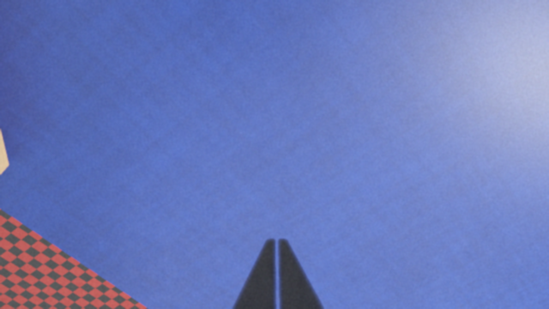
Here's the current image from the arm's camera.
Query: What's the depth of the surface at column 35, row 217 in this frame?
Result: 9.6 inches
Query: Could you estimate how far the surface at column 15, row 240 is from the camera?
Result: 43.9 inches
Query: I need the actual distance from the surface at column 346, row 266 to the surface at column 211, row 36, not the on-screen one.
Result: 6.5 inches
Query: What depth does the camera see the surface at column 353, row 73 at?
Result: 8.1 inches
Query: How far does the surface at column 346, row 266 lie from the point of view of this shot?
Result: 10.8 inches
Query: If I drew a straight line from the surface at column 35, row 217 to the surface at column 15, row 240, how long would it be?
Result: 41.0 inches
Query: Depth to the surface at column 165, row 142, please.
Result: 8.7 inches
